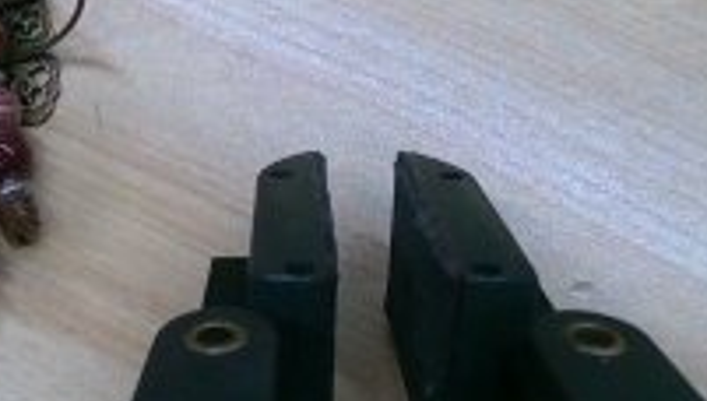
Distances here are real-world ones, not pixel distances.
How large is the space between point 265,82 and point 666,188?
6.5 centimetres

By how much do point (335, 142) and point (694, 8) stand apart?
0.064 meters

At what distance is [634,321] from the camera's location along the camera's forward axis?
0.117 m

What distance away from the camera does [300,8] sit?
0.424 ft

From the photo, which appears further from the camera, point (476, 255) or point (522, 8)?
point (522, 8)

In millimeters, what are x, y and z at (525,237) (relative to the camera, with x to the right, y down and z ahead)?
(26, 6, 120)

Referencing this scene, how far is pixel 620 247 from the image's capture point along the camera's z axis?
120 millimetres

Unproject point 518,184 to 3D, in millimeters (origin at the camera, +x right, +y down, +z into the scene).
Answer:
(26, -3, 122)

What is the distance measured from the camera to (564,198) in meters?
0.122

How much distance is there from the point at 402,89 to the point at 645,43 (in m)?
0.041

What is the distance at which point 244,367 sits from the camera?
2.61 inches

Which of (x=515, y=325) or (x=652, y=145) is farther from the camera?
(x=652, y=145)

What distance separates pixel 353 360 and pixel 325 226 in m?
0.037

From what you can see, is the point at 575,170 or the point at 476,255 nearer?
the point at 476,255

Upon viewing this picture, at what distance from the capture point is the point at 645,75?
0.128m

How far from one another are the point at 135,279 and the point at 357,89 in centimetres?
4.7

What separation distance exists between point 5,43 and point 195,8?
1.24 inches

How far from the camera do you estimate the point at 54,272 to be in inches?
4.53

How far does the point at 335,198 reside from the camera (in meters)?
0.120

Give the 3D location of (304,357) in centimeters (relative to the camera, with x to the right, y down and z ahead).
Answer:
(-0.5, 1.6, 7.6)

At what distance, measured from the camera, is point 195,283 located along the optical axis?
0.116 metres
